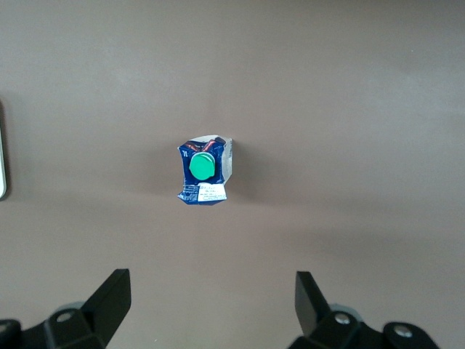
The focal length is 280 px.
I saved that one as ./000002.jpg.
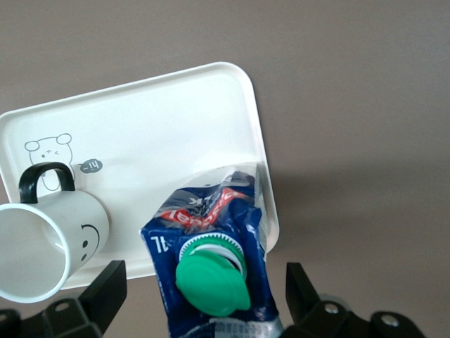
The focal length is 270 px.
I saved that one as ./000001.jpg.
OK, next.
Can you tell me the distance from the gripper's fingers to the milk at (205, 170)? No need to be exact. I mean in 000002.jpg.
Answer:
8 in
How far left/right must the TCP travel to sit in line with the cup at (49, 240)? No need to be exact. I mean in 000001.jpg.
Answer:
left by 8 in
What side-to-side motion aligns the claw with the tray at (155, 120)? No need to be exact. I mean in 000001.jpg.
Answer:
left by 3 in
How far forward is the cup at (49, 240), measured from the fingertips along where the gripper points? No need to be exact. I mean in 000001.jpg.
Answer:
6 in
